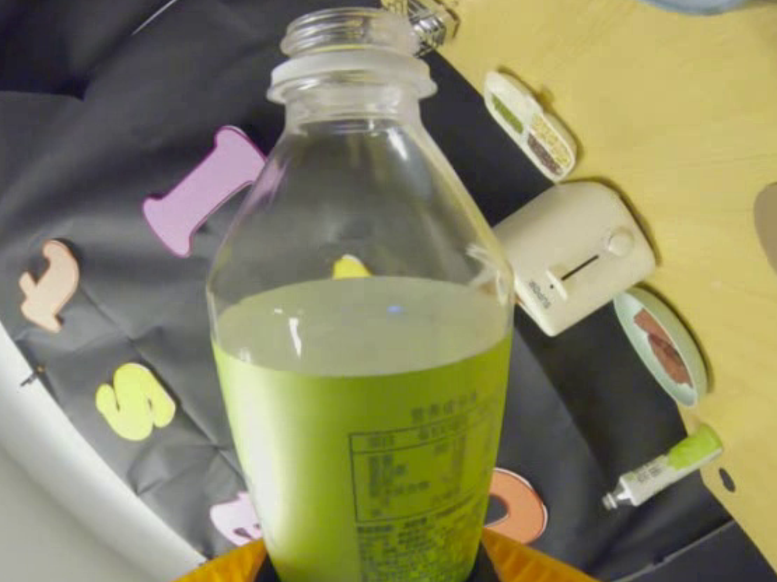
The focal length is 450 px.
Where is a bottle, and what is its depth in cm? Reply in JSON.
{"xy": [360, 279], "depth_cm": 7.5}
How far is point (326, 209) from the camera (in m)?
0.076
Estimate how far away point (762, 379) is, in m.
0.403
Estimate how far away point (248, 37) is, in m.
0.619
